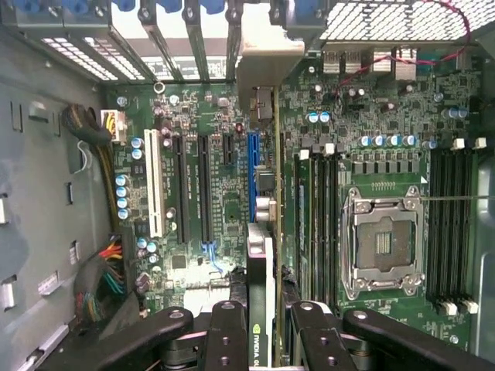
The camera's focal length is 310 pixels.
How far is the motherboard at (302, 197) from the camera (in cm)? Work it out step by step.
Actual span ≈ 31.3 cm
Edge pixels: (117, 190), (473, 204)
Span in pixels = √((473 - 117)² + (204 - 190)²) = 356 px
Distance = focal length · actual span / span in pixels = 310 · 31.3 / 356 = 27.3 cm
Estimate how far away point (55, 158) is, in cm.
17.9
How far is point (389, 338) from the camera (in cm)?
8.7
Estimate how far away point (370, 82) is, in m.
0.259
